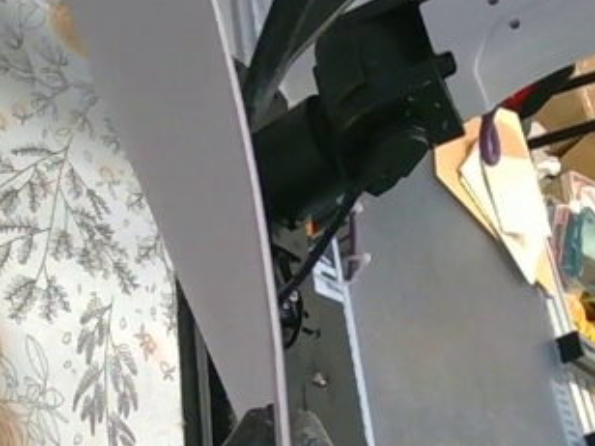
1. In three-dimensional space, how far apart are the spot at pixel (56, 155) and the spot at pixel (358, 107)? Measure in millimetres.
160 mm
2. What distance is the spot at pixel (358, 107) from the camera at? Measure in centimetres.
45.8 cm
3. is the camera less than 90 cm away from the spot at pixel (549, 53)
Yes
